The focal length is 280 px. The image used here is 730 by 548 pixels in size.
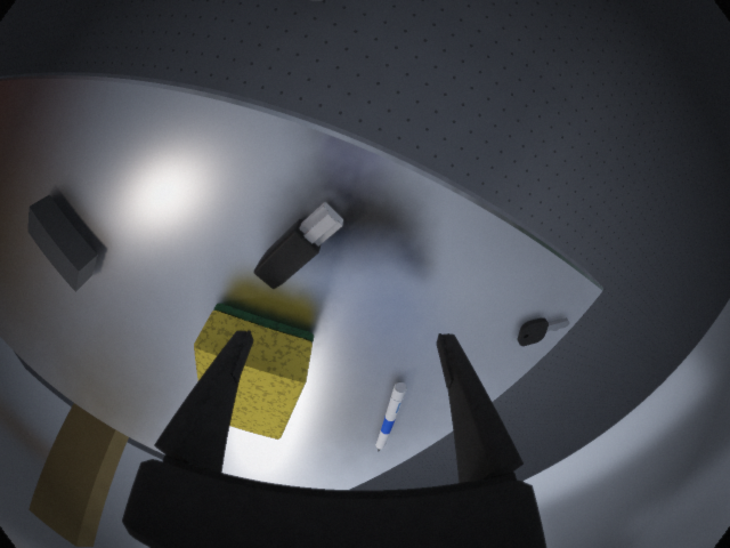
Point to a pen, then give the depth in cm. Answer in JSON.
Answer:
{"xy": [391, 413], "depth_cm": 20.4}

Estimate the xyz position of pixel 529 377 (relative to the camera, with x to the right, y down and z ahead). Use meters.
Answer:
(0.905, 0.567, 1.255)

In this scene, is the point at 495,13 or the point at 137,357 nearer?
the point at 137,357

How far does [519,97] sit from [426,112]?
27.8 centimetres

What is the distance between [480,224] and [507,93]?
0.705m

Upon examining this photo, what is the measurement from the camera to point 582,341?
1124 mm

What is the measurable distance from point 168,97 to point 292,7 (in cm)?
67.5

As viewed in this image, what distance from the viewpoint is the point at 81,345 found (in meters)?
0.190

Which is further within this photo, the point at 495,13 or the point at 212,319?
the point at 495,13

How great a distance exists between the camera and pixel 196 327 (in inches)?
6.40

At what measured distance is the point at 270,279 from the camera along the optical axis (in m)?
0.124

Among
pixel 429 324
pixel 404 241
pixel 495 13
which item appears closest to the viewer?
pixel 404 241

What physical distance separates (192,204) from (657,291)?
2.000 meters

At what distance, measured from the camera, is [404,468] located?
2.016 metres

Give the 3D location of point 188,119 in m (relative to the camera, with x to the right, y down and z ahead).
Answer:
(-0.079, -0.070, 0.093)

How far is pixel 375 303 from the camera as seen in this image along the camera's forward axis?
0.151 metres

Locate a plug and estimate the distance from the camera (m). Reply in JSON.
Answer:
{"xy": [297, 246], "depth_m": 0.114}

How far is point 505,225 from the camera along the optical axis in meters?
0.125

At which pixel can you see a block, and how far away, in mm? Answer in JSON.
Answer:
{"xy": [65, 242], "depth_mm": 106}

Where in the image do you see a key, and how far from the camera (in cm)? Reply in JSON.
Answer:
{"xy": [538, 329], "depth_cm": 16.3}

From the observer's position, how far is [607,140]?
587 mm

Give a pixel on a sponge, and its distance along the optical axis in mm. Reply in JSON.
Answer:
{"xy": [264, 369], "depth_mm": 129}
